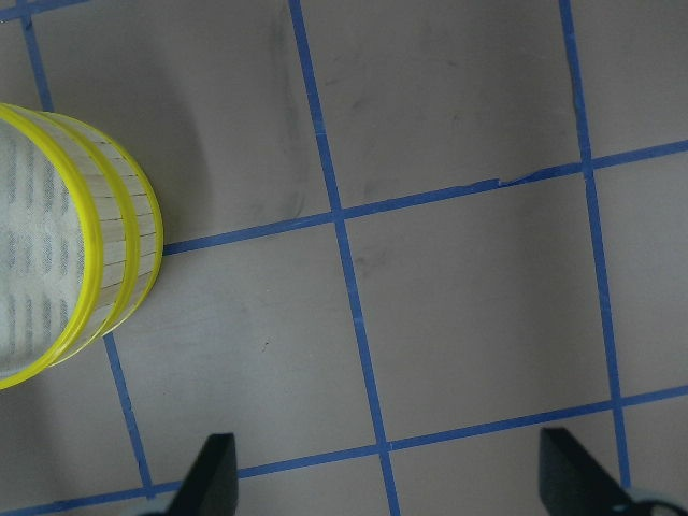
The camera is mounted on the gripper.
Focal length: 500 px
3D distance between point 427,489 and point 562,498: 41.9 cm
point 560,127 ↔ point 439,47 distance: 13.3 cm
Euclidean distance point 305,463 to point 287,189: 27.7 cm
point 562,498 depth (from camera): 13.0 cm
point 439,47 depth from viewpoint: 44.5 cm
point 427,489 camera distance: 50.8 cm
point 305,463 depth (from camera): 50.5 cm
